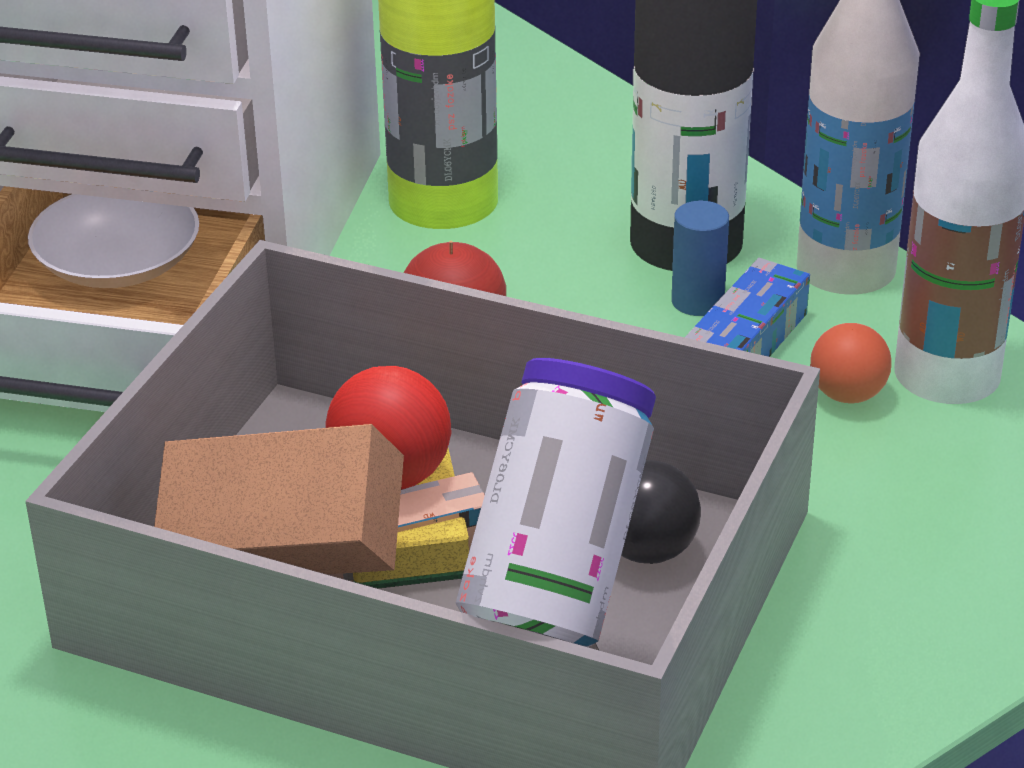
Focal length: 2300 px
> quick check: the bottle at 965,225 or the jar at 559,501 closer to cam?
jar
> How far from the camera would you say the box at 288,496 is? Measure in m. Digits only.
1.38
> Say the depth of the bowl at 111,239. Measure in m. Digits only.
1.76
> Give me the depth of the spot at 497,636. Measure in m. Digits only.
1.27
> Of the spot at 251,400 and the spot at 498,610, which sits deeper in the scene?
spot at 251,400
> distance from camera to the spot at 442,64? Measure in m. Digits only.
1.72
> Please tell me the depth of the spot at 211,136 as seen from the camera. Measure in m. Digits only.
1.61
